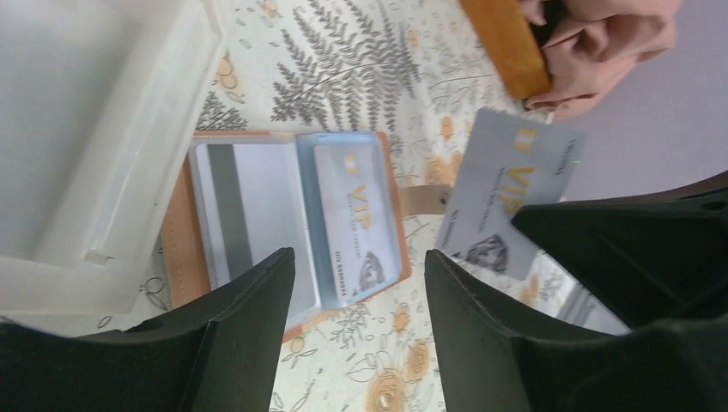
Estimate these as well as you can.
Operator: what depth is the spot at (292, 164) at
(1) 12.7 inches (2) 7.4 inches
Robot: (2)
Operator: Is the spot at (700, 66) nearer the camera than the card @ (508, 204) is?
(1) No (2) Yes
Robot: (1)
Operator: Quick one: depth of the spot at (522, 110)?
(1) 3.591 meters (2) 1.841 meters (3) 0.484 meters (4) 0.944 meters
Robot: (3)
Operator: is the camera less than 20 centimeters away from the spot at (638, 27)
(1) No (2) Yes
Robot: (1)
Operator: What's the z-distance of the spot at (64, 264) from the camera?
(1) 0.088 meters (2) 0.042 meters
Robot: (1)
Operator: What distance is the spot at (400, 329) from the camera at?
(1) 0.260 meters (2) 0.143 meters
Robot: (1)
